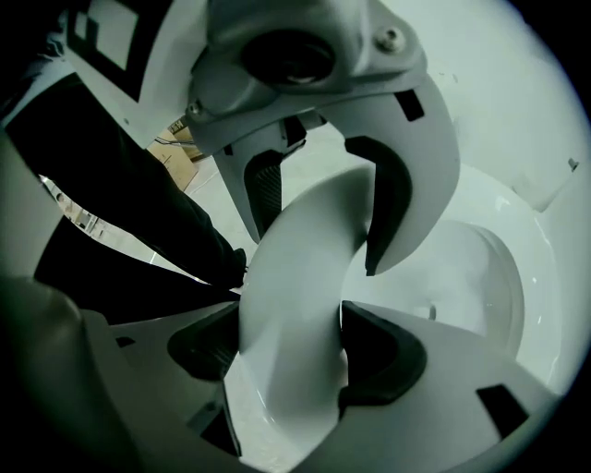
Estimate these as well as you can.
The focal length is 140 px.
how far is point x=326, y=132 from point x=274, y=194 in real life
I'd say 120.2 cm.

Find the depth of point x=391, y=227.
That's 6.8 cm.

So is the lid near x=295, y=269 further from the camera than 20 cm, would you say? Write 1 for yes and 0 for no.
0

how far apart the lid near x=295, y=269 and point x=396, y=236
I get 6.2 cm.

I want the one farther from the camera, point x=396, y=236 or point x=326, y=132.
point x=326, y=132

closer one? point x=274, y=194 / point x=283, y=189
point x=274, y=194

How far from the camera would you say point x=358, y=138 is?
4.6 cm from the camera.

